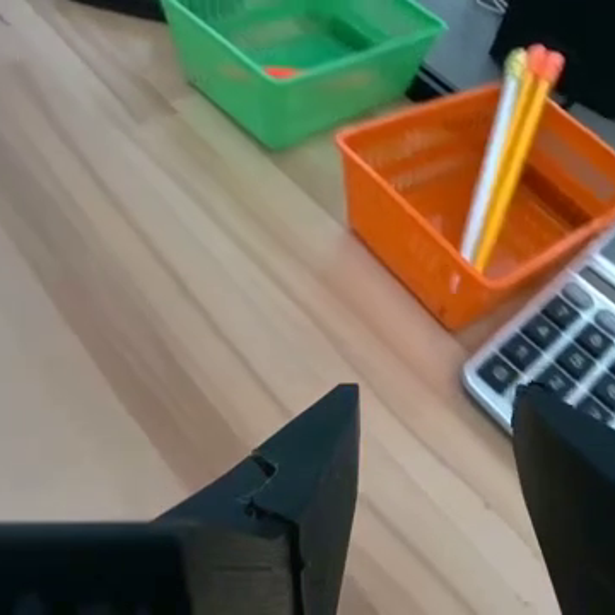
Query: Relative to the claw's center line in the wrist camera, how far up or down is the yellow pencil seen at (549,69)?
Result: Up by 7 centimeters.
Query: How far is the yellow pencil seen at (549,69) in front of your fingers, counting only the direction they point?
Result: 27 centimeters.
Query: L/R offset to the yellow pencil seen at (549,69) from the tips?
Result: Right by 9 centimeters.
